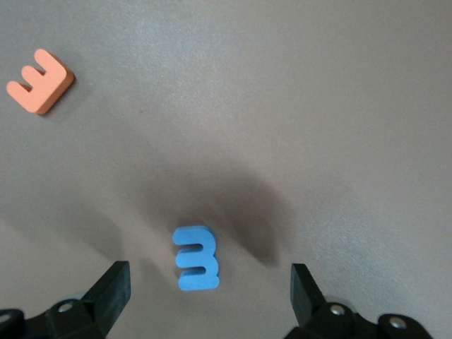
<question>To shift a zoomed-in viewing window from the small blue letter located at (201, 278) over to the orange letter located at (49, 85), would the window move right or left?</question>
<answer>left</answer>
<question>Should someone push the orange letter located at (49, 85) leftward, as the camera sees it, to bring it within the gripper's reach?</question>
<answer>no</answer>
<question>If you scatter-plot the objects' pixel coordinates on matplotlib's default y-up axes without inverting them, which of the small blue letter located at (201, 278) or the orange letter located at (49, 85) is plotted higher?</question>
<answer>the small blue letter</answer>
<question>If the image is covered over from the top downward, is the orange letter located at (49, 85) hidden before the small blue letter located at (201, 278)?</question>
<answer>yes</answer>
